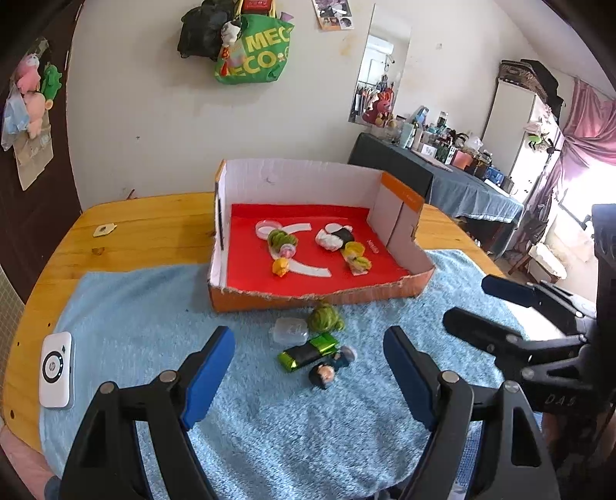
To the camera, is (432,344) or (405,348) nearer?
(405,348)

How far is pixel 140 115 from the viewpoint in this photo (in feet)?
2.700

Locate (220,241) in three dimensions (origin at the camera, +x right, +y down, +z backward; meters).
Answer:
(-0.125, -0.037, -0.319)

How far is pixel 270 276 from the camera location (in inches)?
11.73

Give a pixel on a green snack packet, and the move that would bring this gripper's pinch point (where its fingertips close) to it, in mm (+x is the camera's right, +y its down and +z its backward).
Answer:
(308, 352), offset (0, 49, -90)

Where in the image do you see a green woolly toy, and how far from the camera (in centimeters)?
(326,318), 23.5 centimeters

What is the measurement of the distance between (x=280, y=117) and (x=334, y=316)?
48.72 inches

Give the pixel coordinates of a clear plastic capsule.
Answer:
[290,330]

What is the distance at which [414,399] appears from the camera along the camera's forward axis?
0.235 ft

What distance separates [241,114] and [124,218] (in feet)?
3.207

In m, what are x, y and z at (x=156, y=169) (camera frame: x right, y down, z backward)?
(-0.878, -0.562, -1.068)

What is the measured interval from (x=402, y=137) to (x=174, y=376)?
1.417 metres

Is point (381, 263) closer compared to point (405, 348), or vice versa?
point (405, 348)

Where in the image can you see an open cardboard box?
[400,287]

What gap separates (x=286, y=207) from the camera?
40.3cm

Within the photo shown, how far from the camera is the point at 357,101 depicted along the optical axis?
3.715 ft

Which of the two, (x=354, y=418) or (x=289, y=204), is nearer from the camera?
(x=354, y=418)

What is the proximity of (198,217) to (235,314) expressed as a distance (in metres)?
0.236

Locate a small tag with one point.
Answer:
[104,230]

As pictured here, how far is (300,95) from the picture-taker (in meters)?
1.038

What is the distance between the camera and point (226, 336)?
0.103 meters

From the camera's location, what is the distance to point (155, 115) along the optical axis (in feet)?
2.820

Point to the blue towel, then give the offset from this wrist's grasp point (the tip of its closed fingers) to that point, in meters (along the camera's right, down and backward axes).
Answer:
(270, 423), offset (-0.033, 0.101, -0.040)
